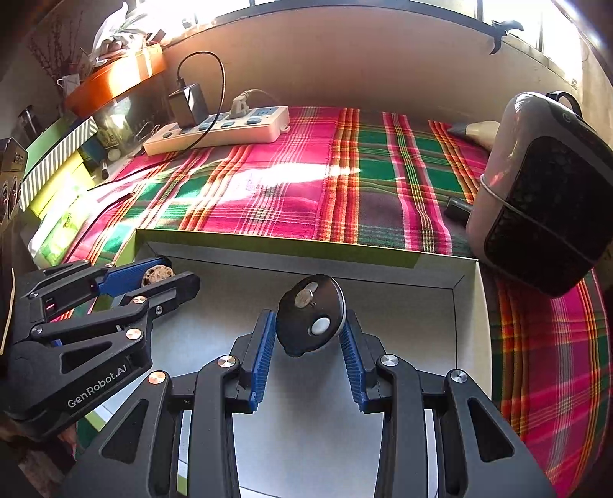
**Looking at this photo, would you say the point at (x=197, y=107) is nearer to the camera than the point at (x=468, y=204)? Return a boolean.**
False

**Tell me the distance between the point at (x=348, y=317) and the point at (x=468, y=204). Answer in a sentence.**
The segment joining the point at (x=348, y=317) and the point at (x=468, y=204) has a length of 16.2 centimetres.

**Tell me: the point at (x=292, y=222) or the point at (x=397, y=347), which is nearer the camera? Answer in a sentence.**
From the camera's viewpoint, the closer of the point at (x=292, y=222) and the point at (x=397, y=347) is the point at (x=397, y=347).

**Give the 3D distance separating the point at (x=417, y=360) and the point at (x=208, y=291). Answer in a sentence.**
Measured in 3D, the distance from the point at (x=417, y=360) to the point at (x=208, y=291) is 14.2 centimetres.

